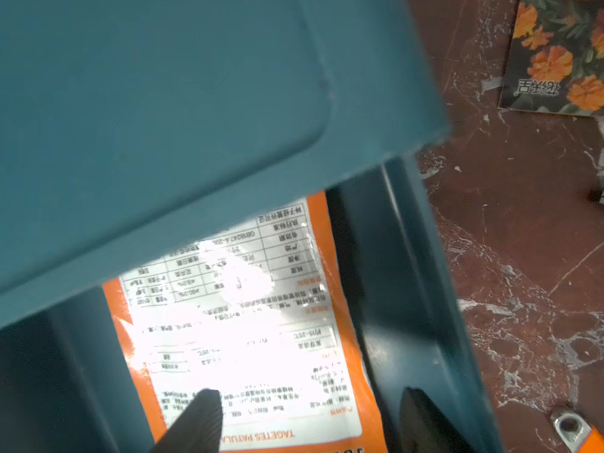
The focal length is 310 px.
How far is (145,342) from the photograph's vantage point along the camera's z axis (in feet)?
0.465

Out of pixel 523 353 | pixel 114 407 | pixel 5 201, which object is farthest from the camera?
pixel 523 353

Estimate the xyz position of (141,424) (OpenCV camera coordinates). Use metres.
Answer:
(-0.078, 0.090, 0.152)

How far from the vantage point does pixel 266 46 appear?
0.048 meters

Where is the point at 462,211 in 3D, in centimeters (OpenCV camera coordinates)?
(13.2, -1.1, 24.9)

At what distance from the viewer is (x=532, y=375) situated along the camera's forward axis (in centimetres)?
25.1

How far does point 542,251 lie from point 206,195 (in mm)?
278

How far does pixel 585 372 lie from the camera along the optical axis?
0.789ft

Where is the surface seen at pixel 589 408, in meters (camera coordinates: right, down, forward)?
(0.233, 0.138, 0.243)

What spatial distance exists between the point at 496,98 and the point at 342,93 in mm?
248

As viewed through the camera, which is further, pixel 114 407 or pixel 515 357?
pixel 515 357

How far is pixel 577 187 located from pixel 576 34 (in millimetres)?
100

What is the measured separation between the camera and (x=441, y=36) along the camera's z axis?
23.8 centimetres

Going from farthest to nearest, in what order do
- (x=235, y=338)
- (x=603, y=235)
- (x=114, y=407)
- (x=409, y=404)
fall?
(x=603, y=235)
(x=114, y=407)
(x=235, y=338)
(x=409, y=404)

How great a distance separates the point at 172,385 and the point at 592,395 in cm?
31.5

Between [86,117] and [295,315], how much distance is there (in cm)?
9.1

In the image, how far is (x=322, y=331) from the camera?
122mm

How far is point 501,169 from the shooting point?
0.238 meters

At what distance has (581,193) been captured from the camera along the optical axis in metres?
0.226

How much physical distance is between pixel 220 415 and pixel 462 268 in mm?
225

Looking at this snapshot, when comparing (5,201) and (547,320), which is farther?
(547,320)

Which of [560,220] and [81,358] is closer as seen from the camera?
[81,358]

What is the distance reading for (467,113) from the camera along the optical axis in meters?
0.240
